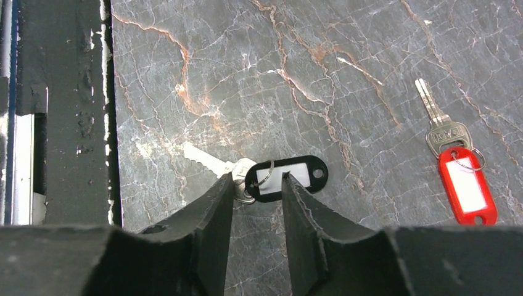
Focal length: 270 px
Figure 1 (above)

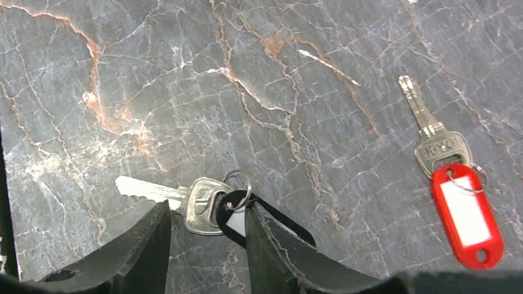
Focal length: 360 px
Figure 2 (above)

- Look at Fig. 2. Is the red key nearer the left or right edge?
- right
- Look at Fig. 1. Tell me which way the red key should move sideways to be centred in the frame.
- left
